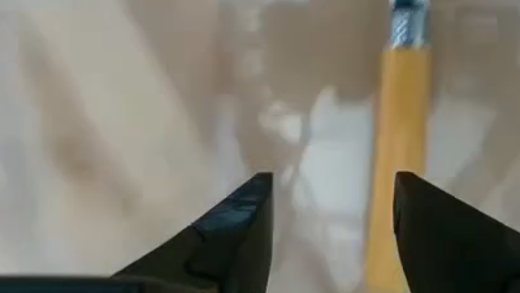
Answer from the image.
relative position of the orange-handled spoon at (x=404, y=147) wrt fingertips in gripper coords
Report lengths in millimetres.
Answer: Right 27 millimetres / up 0 millimetres / forward 31 millimetres
